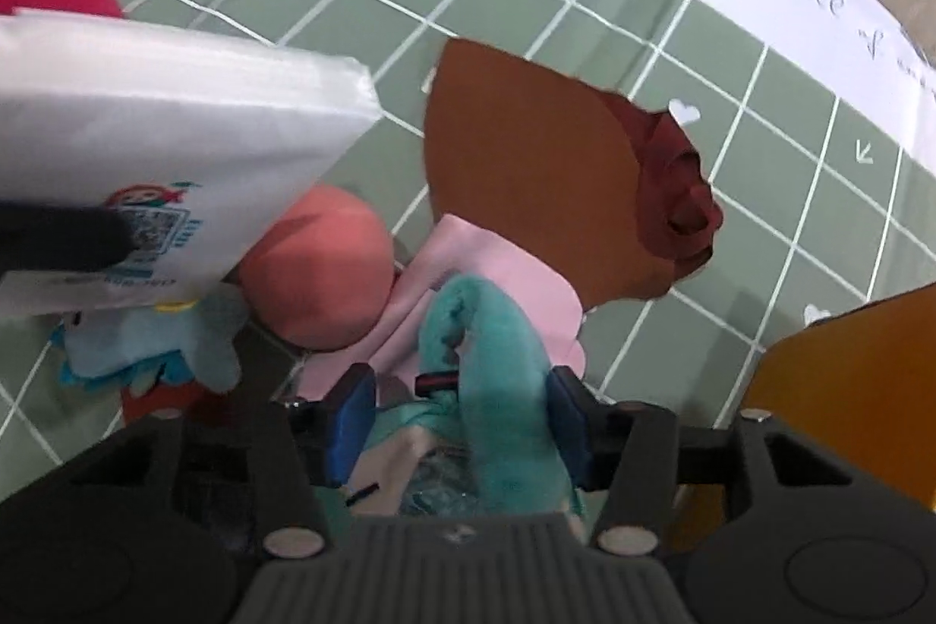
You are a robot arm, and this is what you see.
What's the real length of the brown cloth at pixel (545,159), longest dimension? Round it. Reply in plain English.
That's around 5 in.

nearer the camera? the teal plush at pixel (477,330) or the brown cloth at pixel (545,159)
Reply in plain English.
The teal plush is closer to the camera.

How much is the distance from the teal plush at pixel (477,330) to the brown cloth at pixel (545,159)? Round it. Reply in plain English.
Around 3 in.

